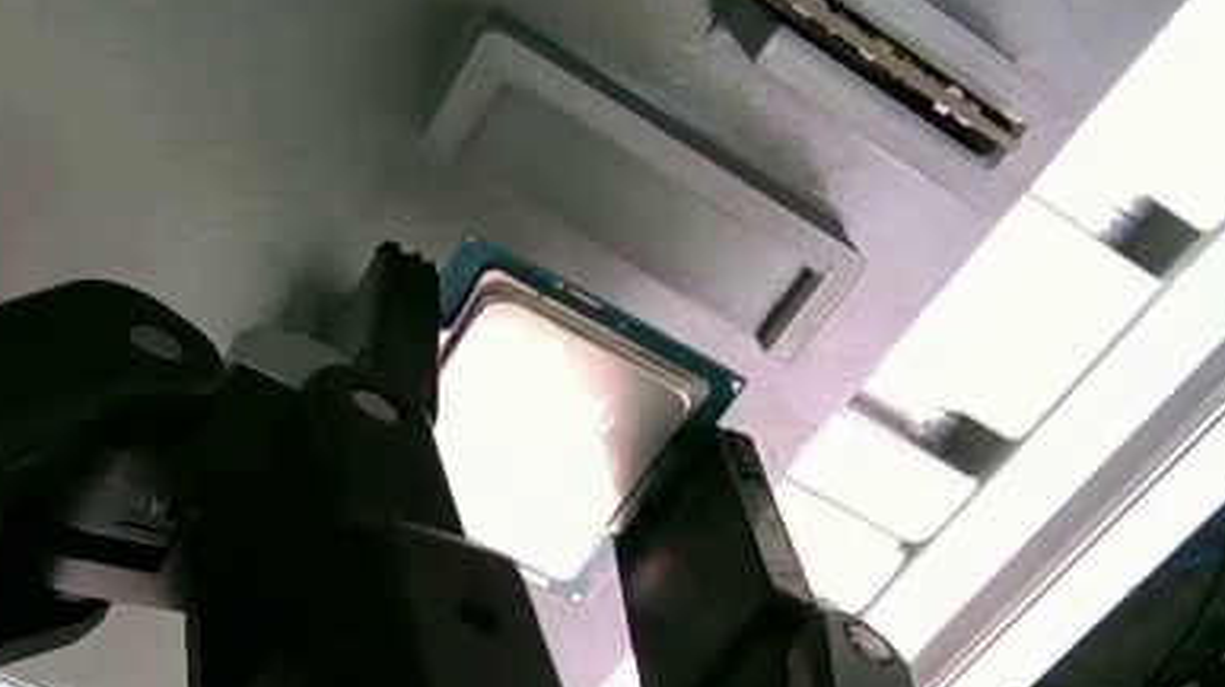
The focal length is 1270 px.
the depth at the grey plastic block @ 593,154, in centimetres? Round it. 16 centimetres.
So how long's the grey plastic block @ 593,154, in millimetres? 58 millimetres.
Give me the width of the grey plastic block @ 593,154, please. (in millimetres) 18 millimetres.
